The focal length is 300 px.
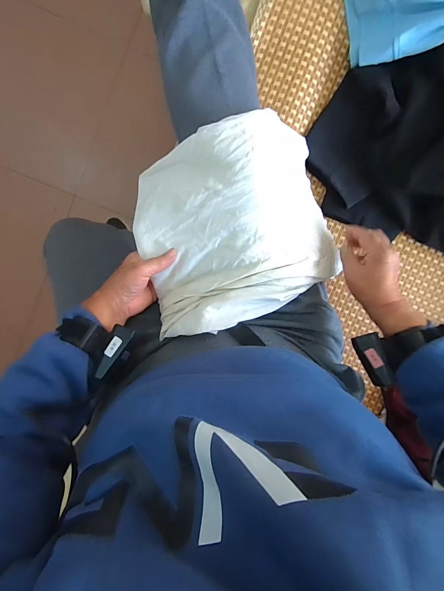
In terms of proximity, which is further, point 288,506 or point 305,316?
point 305,316

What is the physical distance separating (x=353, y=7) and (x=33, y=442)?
79.2 cm

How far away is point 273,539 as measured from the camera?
0.521 feet

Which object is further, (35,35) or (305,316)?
(35,35)

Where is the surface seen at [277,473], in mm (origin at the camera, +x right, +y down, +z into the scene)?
(33, 105, 180)

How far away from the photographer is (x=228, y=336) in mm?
402

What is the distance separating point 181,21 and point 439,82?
16.54 inches

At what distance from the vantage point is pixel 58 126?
136.7cm

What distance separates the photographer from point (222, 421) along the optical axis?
24.9 cm

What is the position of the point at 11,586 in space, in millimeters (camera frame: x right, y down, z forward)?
(-109, 151, 158)

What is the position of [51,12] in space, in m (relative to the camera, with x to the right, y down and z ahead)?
(-0.649, -1.077, 1.156)

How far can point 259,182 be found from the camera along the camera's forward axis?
418 mm

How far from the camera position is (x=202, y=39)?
466 mm

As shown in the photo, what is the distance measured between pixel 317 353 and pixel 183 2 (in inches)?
22.06

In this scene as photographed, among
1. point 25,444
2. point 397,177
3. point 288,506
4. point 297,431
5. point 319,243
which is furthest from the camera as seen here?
point 397,177

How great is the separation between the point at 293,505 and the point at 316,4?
2.369 ft

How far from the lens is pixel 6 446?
27.2cm

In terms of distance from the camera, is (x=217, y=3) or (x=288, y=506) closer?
(x=288, y=506)

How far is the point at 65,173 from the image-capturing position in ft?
4.765

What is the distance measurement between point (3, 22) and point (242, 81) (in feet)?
4.386

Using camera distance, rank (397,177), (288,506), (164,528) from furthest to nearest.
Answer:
(397,177)
(164,528)
(288,506)

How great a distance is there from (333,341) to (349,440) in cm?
26.6

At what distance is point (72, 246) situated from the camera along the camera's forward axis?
0.556 metres
